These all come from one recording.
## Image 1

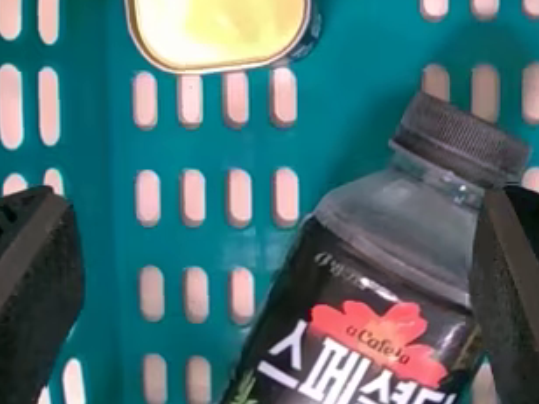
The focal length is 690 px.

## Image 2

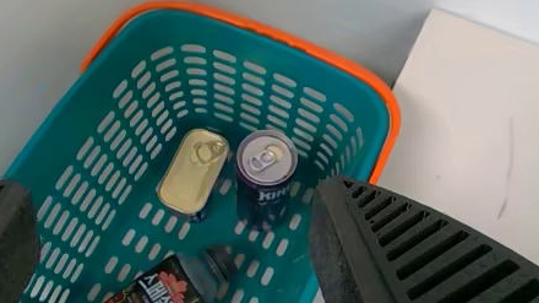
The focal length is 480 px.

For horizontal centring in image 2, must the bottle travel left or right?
Right.
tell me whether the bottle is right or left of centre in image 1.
Right.
